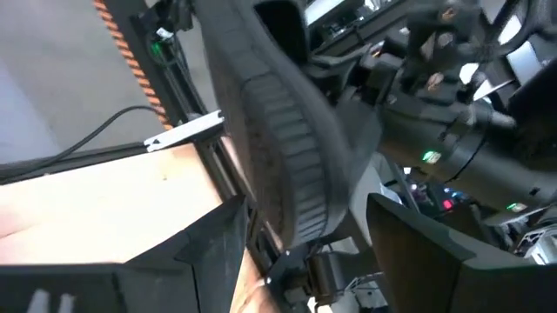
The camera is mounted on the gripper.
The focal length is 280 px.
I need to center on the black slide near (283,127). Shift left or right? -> left
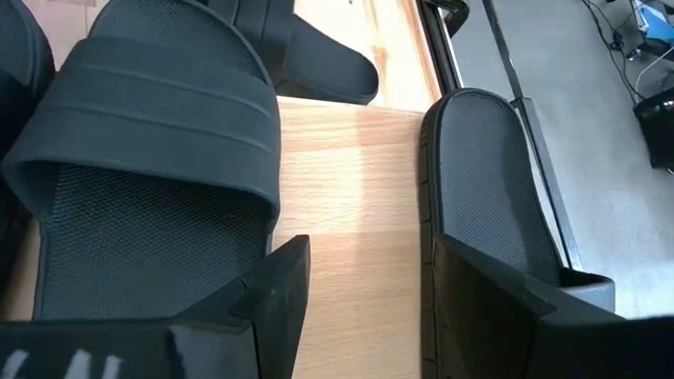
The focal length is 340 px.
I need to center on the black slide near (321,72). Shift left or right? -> left
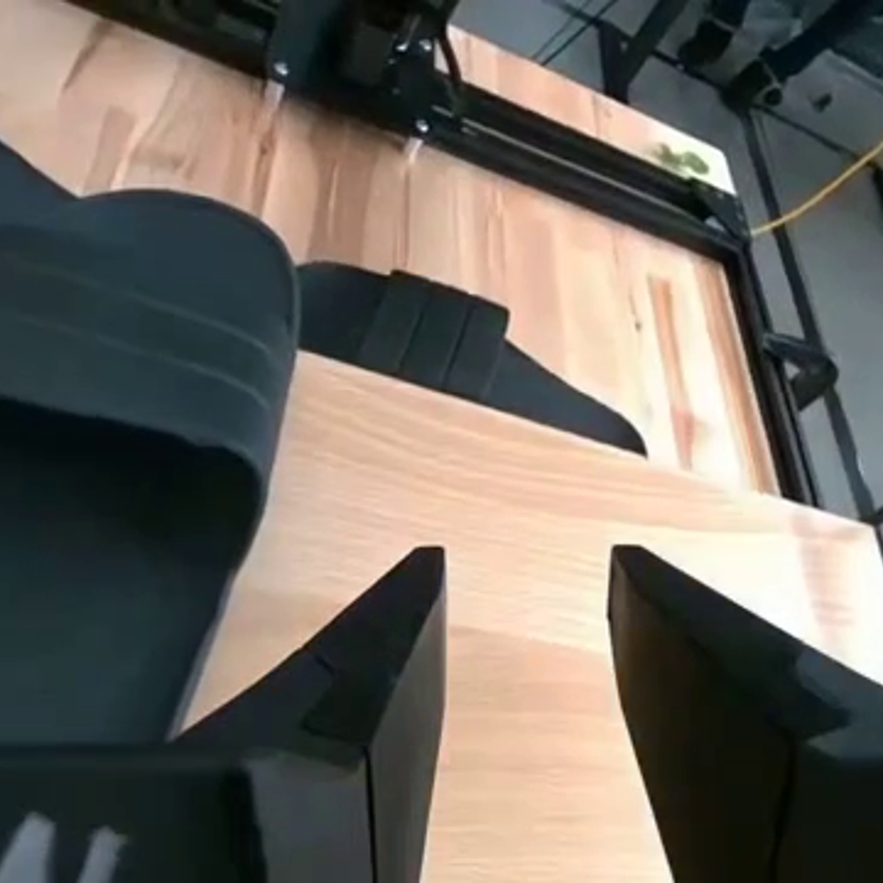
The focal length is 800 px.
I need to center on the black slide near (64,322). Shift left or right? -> left
